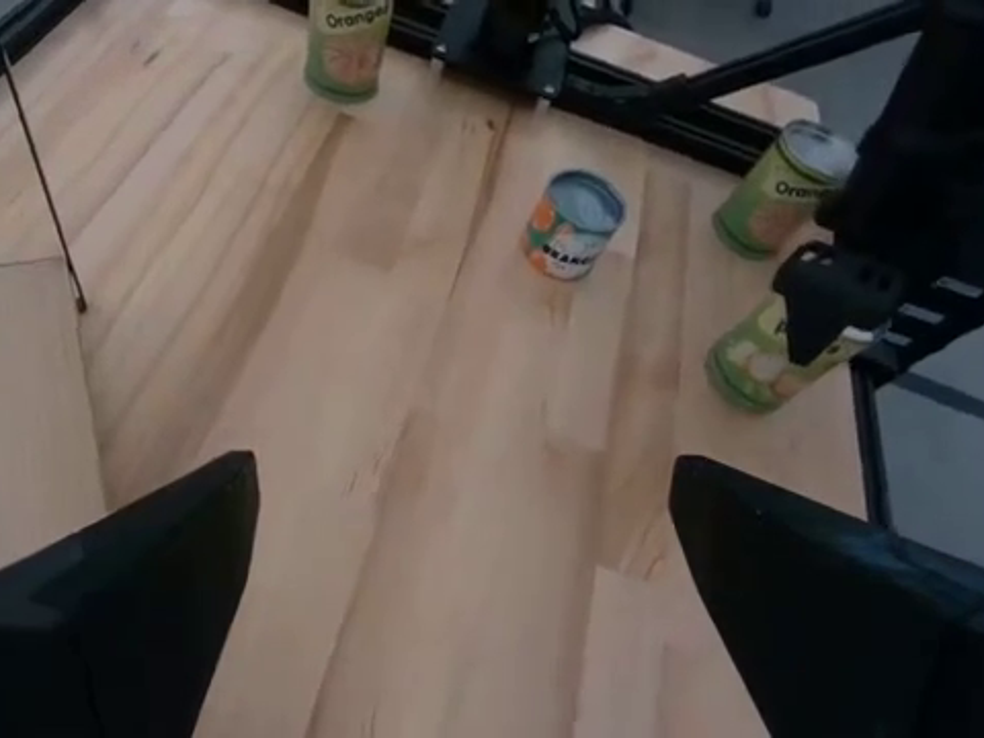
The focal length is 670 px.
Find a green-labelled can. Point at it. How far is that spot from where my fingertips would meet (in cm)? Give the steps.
Where the fingertips would meet: at (478, 491), depth ≈ 11.0 cm
Green-labelled can: at (351, 85), depth ≈ 57.3 cm
Forward = object depth − fingertip depth = 57.3 − 11.0 = 46.3 cm
Right of the fingertips ≈ -6.6 cm
Down from the fingertips ≈ -27.1 cm
Distance = √(forward² + right² + down²) = √(46.3² + (-6.6)² + (-27.1)²) = 54.1 cm
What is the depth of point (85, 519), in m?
0.320
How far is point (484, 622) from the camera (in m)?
0.380
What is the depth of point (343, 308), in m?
0.471
